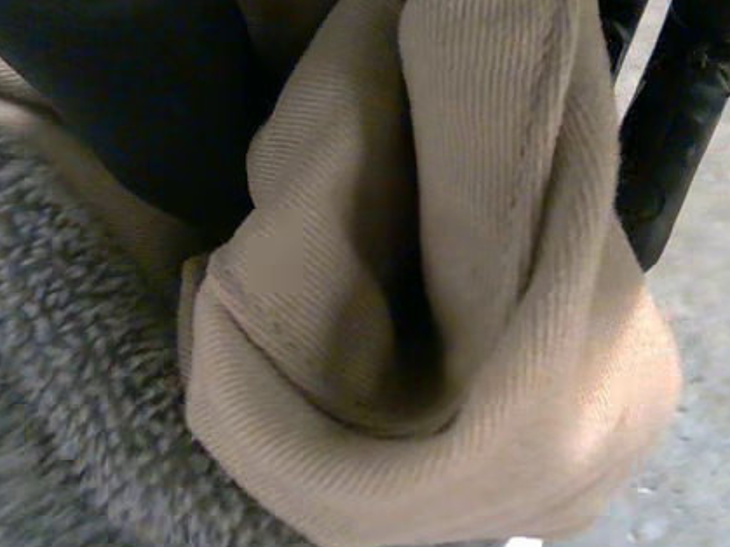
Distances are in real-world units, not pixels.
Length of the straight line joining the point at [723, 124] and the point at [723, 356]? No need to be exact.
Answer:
~15 cm.
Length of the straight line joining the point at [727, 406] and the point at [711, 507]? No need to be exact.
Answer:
~7 cm.
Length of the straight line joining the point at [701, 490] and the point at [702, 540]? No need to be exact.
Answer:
~4 cm.
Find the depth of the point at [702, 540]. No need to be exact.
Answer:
~46 cm.
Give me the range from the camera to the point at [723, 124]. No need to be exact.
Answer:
~43 cm.
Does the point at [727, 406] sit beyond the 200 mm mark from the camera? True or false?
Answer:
True.
